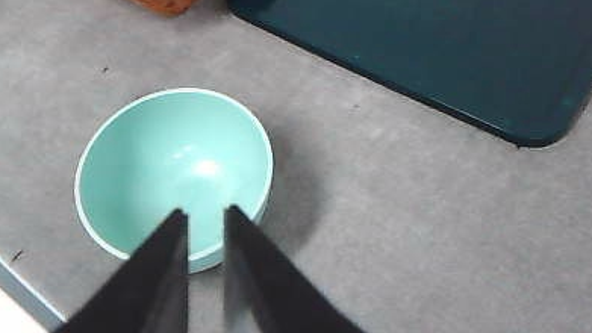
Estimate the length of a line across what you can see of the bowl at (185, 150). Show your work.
Physical size ≈ 11.5 cm
Edges: (81, 157), (268, 194)
Size in the image = √((268 - 81)² + (194 - 157)²) = 191 px
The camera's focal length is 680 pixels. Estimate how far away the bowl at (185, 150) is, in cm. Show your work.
Distance = focal length × physical size / size in the image = 680 × 11.5 / 191 = 40.9 cm
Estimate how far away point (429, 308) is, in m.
0.379
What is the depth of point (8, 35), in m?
0.585
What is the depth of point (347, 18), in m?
0.514
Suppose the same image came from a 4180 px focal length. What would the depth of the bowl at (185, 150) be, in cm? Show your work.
Distance = focal length × physical size / size in the image = 4180 × 11.5 / 191 = 251.7 cm
